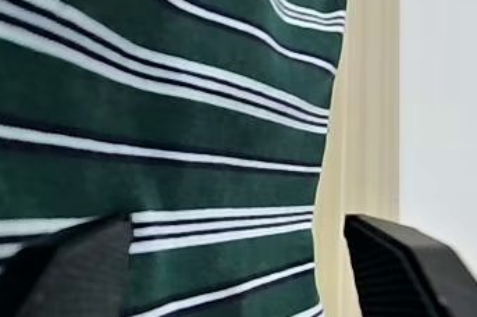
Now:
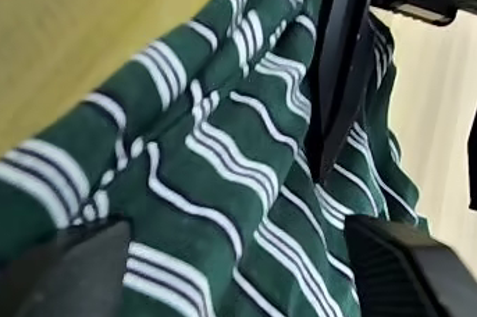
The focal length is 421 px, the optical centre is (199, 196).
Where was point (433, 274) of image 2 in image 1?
on the gripper
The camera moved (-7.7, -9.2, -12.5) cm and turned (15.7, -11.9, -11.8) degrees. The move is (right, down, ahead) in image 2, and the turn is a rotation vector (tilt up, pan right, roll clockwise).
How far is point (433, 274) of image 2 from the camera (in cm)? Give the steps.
Same point in image 1: it moves with the camera, so can't triangulate
Depth: about 6.5 cm
